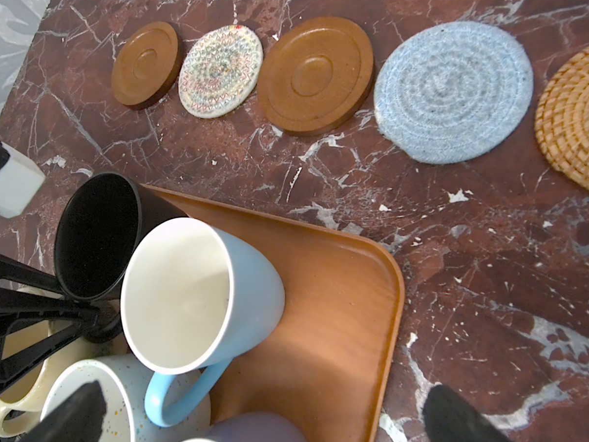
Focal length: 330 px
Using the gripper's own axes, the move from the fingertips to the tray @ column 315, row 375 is 4.4 centimeters to the right, 12.6 centimeters down and 10.5 centimeters forward.
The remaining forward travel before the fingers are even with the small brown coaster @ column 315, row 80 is 25.8 centimeters.
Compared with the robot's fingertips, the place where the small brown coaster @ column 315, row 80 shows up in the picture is higher.
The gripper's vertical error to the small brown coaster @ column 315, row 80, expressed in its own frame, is 5.0 centimeters up.
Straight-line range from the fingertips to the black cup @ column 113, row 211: 22.9 centimeters.
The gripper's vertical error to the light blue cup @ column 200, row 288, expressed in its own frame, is 8.4 centimeters down.
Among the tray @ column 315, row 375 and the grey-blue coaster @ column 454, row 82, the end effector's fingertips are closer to the tray.
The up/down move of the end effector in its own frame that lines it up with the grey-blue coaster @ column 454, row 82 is 5.6 centimeters up.
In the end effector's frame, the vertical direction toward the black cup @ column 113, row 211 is down.
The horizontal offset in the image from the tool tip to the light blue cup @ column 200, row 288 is 4.3 centimeters to the left.
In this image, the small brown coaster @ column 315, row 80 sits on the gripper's right.
